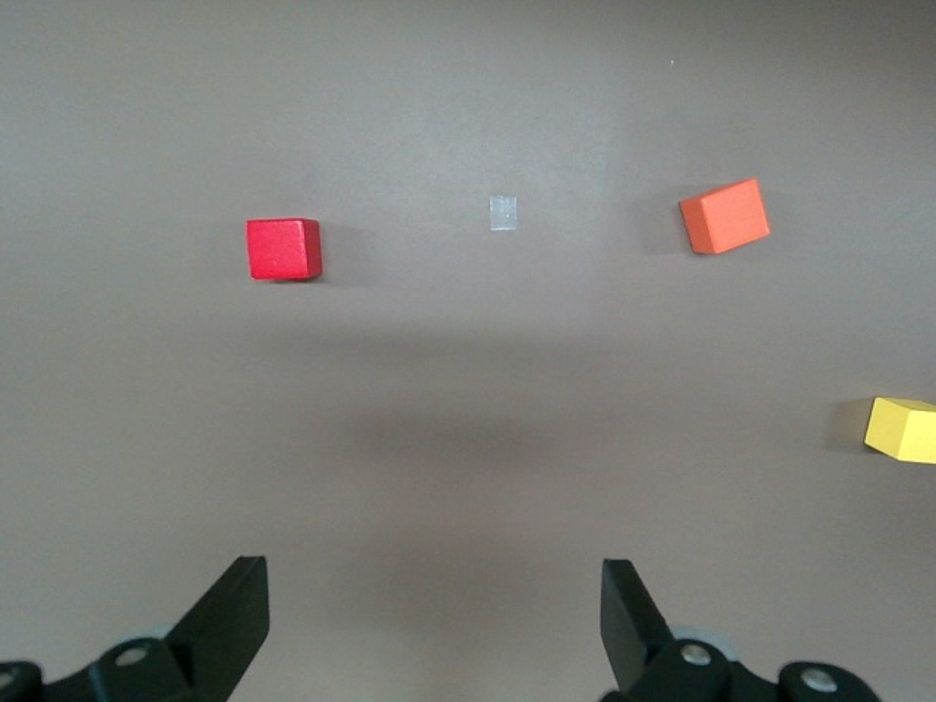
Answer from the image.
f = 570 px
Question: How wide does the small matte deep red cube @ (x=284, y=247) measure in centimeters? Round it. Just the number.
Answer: 6

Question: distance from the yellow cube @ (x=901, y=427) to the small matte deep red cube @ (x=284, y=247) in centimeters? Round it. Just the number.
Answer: 58

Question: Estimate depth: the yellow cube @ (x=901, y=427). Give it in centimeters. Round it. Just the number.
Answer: 52

